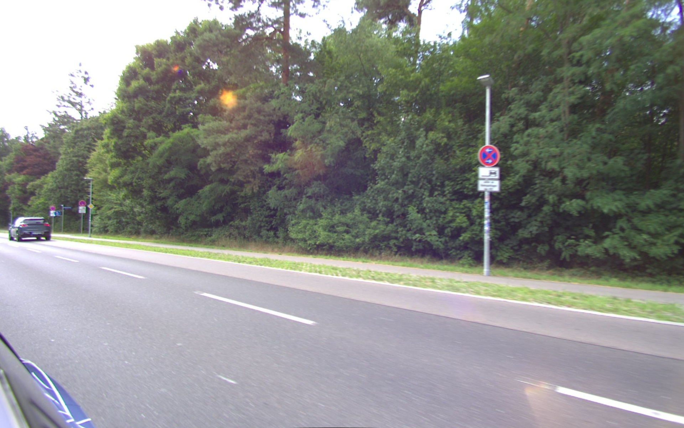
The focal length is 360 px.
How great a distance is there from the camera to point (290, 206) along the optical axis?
1869 cm

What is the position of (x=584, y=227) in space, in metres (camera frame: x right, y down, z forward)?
(8.16, 0.47, 11.72)

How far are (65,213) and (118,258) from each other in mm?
43856

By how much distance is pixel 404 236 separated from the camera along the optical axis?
47.5 feet

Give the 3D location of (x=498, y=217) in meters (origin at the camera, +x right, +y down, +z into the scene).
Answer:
(5.72, 0.15, 12.57)

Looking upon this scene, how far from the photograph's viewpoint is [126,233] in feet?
111

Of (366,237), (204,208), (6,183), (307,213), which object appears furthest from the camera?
(6,183)

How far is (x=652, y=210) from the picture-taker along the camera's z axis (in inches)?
391

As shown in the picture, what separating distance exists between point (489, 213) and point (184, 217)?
20187 millimetres

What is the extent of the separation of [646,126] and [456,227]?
7337 mm

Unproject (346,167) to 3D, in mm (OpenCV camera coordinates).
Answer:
(530, -2381, 19261)

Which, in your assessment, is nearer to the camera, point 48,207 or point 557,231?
point 557,231

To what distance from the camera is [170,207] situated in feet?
83.1

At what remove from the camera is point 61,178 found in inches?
1764

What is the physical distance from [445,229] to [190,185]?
19.4 m

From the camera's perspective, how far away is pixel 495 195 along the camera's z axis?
12952 mm

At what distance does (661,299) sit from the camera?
665cm

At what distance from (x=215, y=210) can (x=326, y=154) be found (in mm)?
12443

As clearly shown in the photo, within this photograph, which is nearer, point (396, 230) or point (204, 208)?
point (396, 230)

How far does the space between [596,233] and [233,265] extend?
1118cm

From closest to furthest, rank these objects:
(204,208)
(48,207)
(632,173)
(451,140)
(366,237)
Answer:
1. (632,173)
2. (451,140)
3. (366,237)
4. (204,208)
5. (48,207)

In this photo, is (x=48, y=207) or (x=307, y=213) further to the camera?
(x=48, y=207)

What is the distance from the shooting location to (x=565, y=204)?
1157cm
